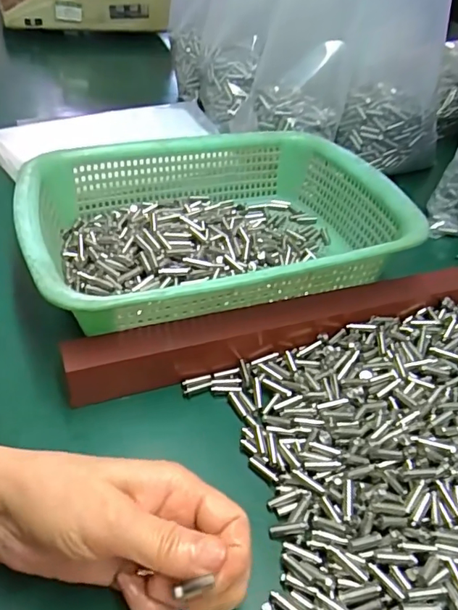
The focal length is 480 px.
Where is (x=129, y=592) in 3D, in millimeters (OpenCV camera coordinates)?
(-45, 129, 216)

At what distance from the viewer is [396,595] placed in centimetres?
23.9

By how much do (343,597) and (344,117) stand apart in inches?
20.26

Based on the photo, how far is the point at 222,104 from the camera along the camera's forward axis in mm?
667

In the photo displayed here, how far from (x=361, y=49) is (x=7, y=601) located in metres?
0.617

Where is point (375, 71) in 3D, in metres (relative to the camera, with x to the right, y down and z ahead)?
(0.178, -0.285, 0.586)

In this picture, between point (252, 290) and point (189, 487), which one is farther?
point (252, 290)

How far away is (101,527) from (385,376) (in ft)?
0.715

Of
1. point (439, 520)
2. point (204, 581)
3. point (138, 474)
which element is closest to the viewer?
point (204, 581)

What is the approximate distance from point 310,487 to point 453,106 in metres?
0.652

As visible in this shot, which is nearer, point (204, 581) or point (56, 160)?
point (204, 581)

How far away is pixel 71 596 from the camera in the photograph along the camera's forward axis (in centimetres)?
24.0

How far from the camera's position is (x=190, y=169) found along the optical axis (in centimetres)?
48.5

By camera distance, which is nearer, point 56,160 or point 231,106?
point 56,160

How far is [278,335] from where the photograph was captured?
0.363m

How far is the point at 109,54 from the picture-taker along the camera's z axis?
1005mm

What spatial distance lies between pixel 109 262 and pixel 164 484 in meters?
0.199

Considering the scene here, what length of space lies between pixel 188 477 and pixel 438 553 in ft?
0.469

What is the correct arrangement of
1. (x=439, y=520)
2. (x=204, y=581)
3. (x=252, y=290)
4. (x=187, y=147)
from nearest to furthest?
(x=204, y=581)
(x=439, y=520)
(x=252, y=290)
(x=187, y=147)

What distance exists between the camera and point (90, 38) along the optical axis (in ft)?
3.264

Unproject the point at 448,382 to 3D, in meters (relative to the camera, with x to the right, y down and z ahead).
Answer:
(0.157, 0.055, 0.345)

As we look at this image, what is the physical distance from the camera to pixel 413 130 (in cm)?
56.8

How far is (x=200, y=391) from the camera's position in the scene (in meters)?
0.335
